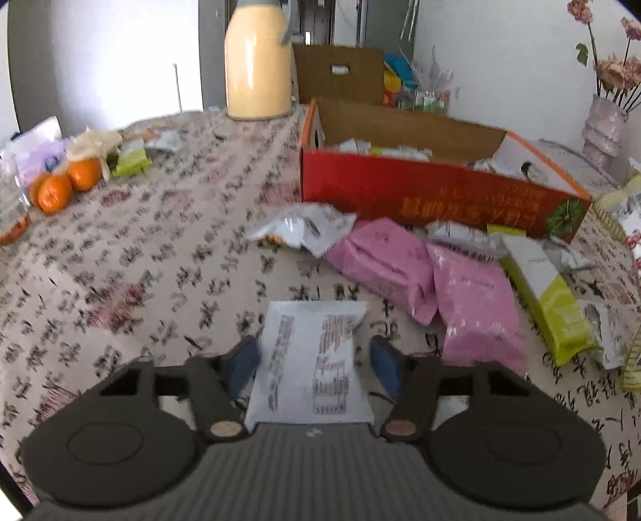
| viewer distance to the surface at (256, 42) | 17.2 in |
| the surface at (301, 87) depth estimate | 40.0 in |
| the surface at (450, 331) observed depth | 5.9 in |
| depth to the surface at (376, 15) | 81.4 in |
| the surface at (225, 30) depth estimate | 96.2 in |
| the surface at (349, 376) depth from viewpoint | 5.4 in |
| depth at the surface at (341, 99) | 42.5 in |
